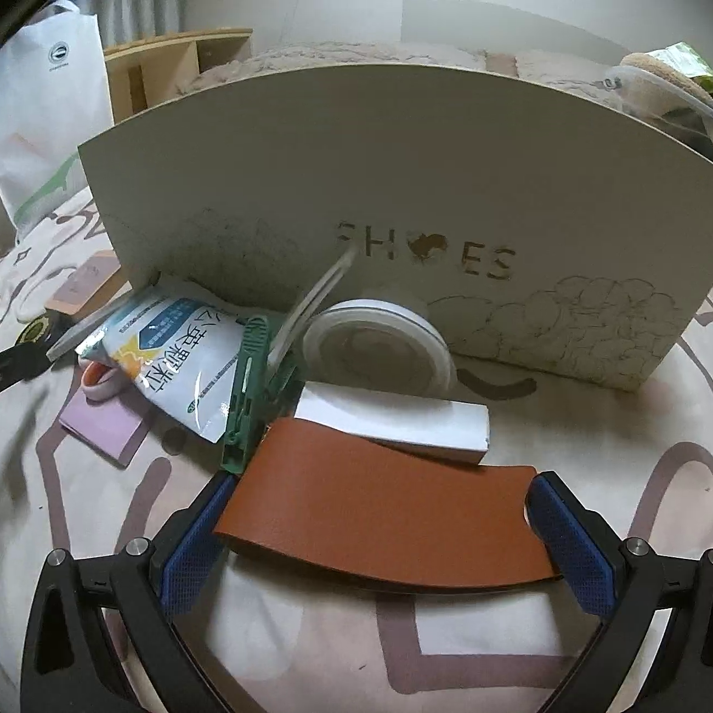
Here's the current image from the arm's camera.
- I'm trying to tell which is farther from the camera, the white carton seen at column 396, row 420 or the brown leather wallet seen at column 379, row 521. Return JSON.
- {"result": "white carton"}
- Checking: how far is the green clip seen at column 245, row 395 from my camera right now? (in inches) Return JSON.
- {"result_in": 4}
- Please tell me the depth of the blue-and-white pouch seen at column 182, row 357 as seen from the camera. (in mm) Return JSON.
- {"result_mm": 113}
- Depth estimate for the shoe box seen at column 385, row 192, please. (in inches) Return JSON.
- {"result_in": 4}
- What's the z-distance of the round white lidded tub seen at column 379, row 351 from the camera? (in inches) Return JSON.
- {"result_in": 4}
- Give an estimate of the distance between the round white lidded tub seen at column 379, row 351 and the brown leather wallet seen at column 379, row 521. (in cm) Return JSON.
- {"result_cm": 5}
